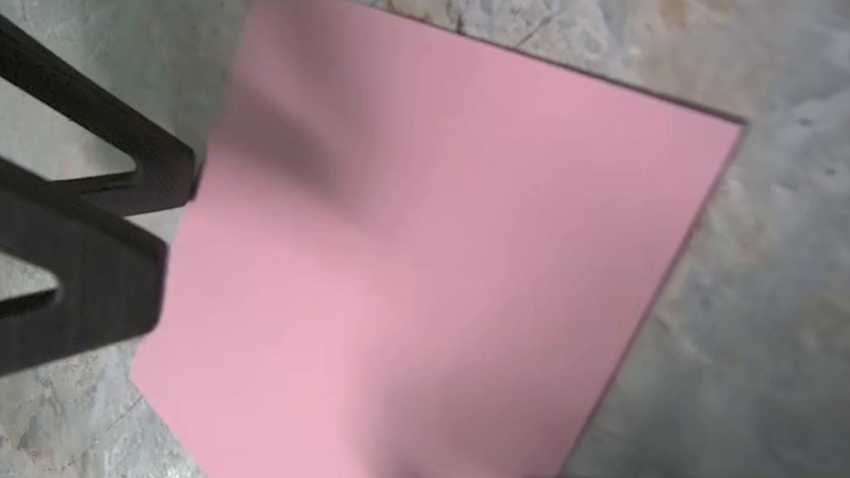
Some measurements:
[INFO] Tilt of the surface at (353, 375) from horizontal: 1°
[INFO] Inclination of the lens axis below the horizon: 60°
